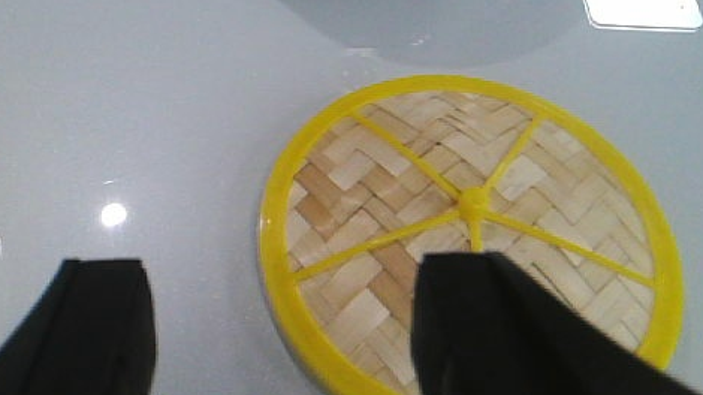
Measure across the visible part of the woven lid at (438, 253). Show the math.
True size ≈ 22.0 cm
Edge pixels: (274, 311), (644, 181)
Size in the image = √((644 - 274)² + (311 - 181)²) = 392 px
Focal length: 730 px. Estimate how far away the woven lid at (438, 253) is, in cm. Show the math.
Distance from the camera = focal length × true size / size in the image = 730 × 22.0 / 392 = 41.0 cm
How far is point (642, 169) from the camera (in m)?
0.446
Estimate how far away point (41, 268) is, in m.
0.410
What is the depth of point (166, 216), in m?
0.430
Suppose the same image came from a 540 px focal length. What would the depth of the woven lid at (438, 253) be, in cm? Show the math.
Distance from the camera = focal length × true size / size in the image = 540 × 22.0 / 392 = 30.3 cm
